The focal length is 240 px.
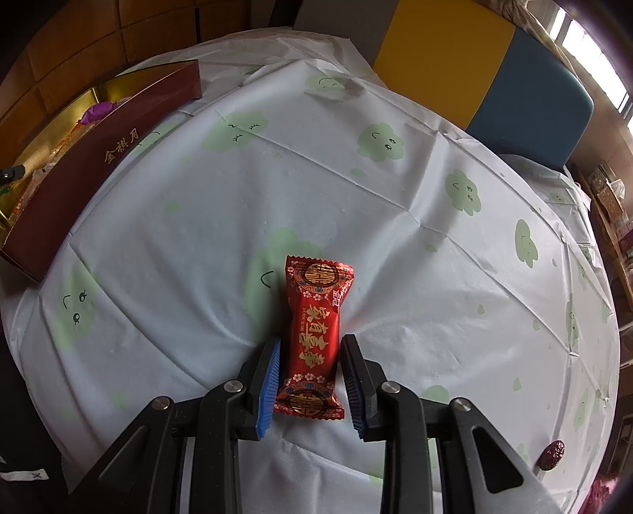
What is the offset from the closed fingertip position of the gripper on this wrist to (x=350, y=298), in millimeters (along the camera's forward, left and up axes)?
(6, -21, 24)

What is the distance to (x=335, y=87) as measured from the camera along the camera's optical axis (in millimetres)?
235

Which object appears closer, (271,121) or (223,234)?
(223,234)

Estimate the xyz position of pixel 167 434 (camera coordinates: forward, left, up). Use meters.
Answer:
(0.052, 0.043, -0.048)

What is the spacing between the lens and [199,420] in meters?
0.059

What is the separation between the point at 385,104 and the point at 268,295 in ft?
0.874

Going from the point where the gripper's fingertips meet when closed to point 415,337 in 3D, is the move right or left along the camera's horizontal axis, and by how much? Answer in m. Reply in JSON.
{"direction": "right", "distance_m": 0.061}

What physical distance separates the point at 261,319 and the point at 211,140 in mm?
156

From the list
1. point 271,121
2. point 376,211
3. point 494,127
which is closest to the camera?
point 376,211

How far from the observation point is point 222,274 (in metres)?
0.129

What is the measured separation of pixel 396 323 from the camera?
13.2cm

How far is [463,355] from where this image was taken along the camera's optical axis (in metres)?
0.129

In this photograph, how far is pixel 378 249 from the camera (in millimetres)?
150

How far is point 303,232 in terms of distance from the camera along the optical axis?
0.483 feet

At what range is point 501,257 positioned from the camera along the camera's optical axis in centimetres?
16.7

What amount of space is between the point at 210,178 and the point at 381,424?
17.5 cm

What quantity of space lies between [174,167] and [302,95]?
165mm

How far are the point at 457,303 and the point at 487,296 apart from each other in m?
0.036

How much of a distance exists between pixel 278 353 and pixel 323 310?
29mm

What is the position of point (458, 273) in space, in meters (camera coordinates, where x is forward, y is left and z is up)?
(0.153, -0.107, 0.002)

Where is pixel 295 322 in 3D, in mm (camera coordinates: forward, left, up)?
(113, 7, -22)

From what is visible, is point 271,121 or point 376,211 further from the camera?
point 271,121

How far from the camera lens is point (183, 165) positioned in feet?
0.514

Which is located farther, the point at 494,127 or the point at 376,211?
the point at 494,127

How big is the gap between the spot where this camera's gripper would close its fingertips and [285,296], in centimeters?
3.0

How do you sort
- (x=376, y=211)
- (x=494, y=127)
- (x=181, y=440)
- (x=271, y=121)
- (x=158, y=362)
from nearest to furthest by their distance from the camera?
1. (x=181, y=440)
2. (x=158, y=362)
3. (x=376, y=211)
4. (x=271, y=121)
5. (x=494, y=127)

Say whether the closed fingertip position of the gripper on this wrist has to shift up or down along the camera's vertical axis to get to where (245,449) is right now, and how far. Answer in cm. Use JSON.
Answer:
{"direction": "down", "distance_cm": 4.8}
